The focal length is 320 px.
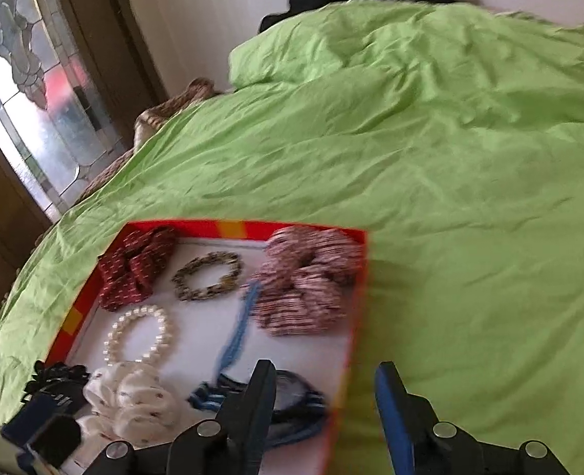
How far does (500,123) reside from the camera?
0.341 m

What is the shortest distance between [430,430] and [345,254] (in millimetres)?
163

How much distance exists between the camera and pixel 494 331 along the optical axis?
17.6cm

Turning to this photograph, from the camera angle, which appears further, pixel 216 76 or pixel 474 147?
pixel 216 76

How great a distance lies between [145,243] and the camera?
28.7 centimetres

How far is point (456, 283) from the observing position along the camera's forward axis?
0.699 ft

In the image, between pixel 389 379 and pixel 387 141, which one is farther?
pixel 387 141

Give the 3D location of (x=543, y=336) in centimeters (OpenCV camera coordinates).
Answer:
(17.5, 6.3, 15.9)

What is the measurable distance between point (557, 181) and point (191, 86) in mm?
769

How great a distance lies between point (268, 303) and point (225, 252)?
8.1 cm

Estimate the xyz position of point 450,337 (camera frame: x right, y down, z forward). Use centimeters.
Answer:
(10.6, 6.5, 18.4)

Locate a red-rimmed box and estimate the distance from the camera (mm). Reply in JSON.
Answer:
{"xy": [355, 292], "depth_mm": 211}

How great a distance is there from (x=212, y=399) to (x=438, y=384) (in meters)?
0.146

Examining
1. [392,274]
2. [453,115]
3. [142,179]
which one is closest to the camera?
[392,274]

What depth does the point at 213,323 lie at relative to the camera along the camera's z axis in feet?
0.764

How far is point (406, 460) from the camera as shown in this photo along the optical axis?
0.060 metres

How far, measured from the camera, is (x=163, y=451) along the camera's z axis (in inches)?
2.61

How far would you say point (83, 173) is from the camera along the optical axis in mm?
850
